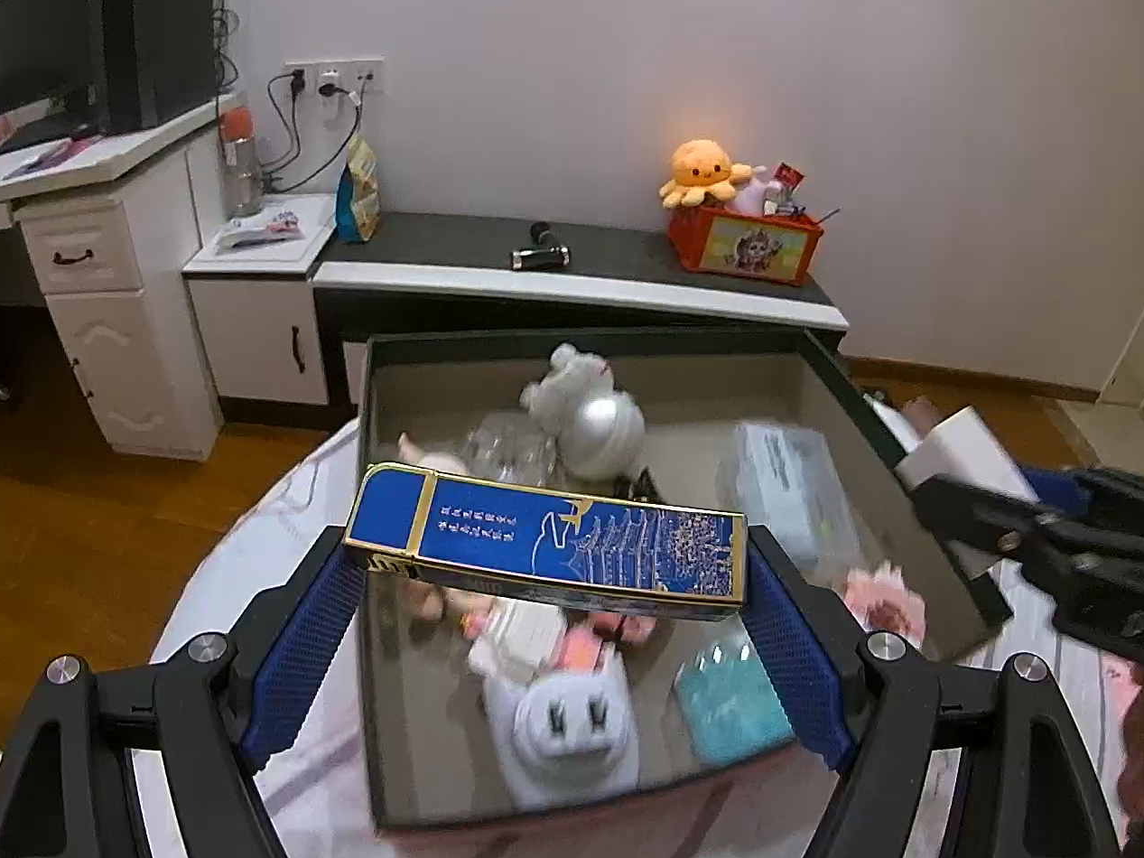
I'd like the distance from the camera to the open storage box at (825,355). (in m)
The camera is 0.326 meters from the open storage box at (825,355).
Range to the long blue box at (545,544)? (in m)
I'd say 0.101 meters.
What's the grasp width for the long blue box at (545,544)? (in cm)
Probably around 2.1 centimeters.
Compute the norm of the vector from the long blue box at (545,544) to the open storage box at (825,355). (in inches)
Looks like 11.5 inches.
